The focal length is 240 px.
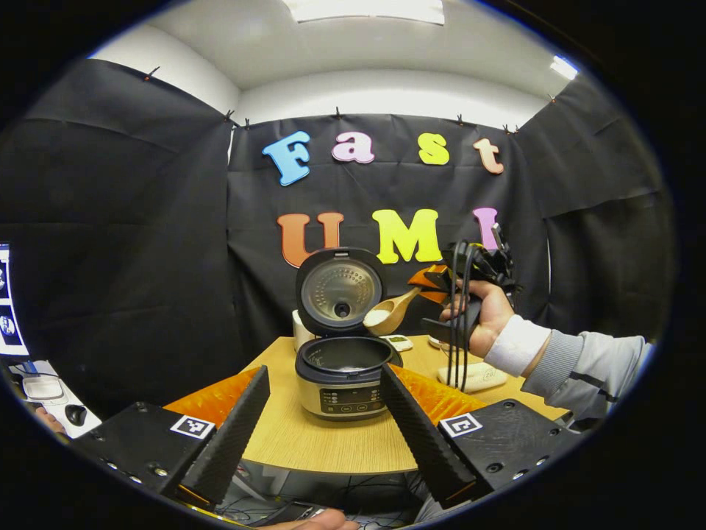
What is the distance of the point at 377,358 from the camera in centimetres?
52.8

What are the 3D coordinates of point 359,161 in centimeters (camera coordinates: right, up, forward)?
(4.3, 59.6, 109.2)

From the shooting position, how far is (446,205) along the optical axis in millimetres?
1085

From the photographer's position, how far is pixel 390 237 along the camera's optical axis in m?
1.079

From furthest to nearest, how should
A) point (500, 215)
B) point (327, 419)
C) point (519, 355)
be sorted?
1. point (500, 215)
2. point (327, 419)
3. point (519, 355)

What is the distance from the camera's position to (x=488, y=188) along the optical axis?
3.396ft

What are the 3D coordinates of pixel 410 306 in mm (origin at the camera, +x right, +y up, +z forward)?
(273, -219, 1061)

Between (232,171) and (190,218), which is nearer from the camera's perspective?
(190,218)

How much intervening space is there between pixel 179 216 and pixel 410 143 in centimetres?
118.6

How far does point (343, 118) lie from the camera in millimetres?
1096

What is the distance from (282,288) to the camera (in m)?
1.028

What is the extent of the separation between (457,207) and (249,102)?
61.79 inches

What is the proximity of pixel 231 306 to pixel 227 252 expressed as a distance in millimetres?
295

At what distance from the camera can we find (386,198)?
1092 mm

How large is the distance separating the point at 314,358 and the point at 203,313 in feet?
2.071

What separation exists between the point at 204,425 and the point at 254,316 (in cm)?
107.7

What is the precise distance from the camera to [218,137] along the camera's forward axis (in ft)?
2.916

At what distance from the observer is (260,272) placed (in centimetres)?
102.4

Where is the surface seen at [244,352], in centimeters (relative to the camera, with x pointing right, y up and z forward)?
(-54.6, -51.6, 103.4)

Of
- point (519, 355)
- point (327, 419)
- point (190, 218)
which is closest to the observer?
point (519, 355)

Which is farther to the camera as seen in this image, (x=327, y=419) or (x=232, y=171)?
(x=232, y=171)

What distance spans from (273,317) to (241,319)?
17.0cm

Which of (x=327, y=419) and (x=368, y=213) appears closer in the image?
(x=327, y=419)
